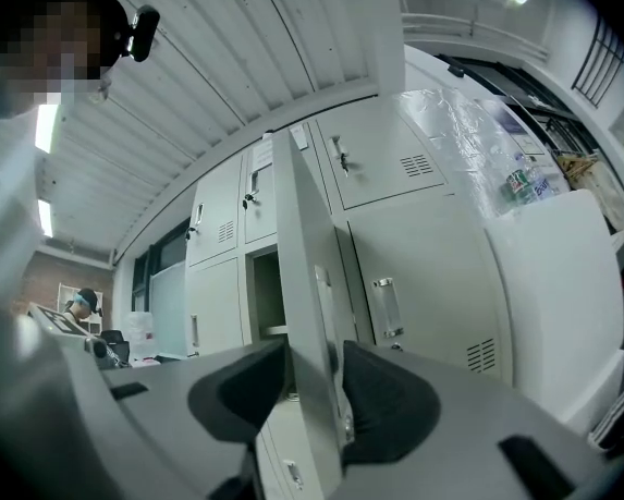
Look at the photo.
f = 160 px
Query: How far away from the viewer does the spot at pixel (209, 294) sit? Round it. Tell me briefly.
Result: Approximately 46 cm.
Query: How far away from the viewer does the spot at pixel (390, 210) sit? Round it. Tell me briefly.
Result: Approximately 34 cm.
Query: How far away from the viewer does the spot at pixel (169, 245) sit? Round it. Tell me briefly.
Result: Approximately 221 cm.
